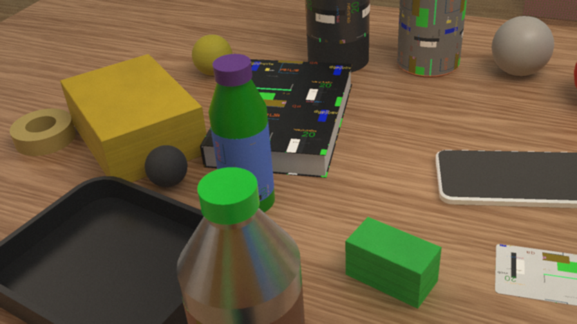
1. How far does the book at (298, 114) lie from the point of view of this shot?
64.7 cm
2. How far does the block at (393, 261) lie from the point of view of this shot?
46.0 cm
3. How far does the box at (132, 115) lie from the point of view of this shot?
60.9 cm
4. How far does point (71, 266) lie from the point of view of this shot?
52.4 cm
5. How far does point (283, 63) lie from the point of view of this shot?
73.7 cm
